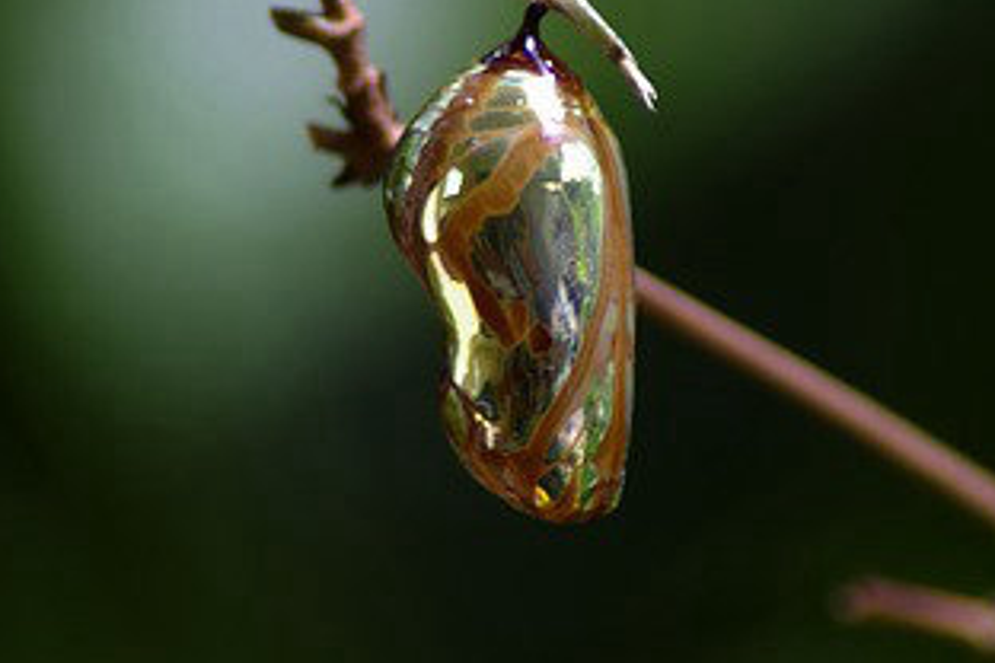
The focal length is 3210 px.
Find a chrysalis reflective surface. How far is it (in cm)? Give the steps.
Location: (524, 275)
Edges: (492, 52), (556, 517)
Size in the image = √((556 - 492)² + (517 - 52)²) = 469 px
True size ≈ 1.7 cm
Depth = focal length · true size / size in the image = 3210 · 1.7 / 469 = 11.6 cm
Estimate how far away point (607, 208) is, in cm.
11.9
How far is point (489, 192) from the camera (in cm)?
11.7
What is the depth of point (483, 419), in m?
0.123
